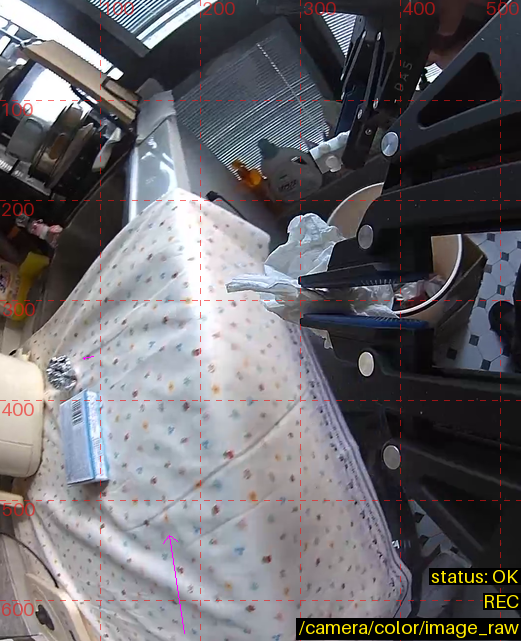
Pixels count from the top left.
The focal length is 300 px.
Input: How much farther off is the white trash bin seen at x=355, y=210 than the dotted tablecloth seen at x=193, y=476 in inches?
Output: 11.2
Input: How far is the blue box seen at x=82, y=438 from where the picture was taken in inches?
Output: 10.5
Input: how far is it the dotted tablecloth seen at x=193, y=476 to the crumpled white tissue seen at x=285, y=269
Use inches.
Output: 6.7
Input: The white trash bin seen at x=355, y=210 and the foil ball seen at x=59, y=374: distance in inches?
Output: 21.0
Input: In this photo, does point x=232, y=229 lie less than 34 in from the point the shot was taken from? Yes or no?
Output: yes
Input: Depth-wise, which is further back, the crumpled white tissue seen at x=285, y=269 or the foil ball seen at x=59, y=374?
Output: foil ball
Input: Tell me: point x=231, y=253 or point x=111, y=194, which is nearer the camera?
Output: point x=231, y=253
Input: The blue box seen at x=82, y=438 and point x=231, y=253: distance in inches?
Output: 11.1
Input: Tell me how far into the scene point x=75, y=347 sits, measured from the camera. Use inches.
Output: 14.6
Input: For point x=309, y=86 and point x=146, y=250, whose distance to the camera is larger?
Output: point x=309, y=86
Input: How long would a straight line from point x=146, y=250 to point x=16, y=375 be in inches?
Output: 11.8
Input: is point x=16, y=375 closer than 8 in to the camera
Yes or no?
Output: no
